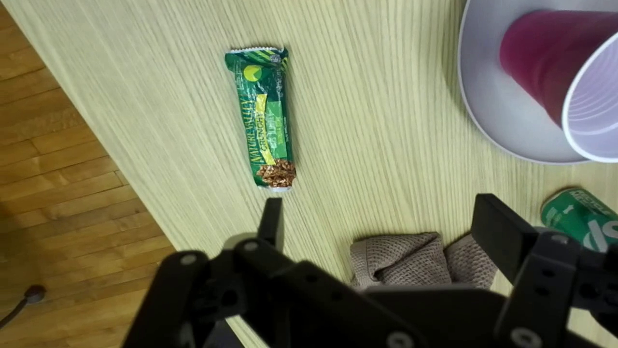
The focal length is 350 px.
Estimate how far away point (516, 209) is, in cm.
39.9
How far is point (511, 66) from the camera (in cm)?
28.6
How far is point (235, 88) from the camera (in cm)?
31.0
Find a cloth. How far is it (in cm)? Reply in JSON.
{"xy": [396, 260], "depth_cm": 39.2}
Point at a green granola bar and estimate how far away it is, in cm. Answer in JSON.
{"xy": [256, 64], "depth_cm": 28.3}
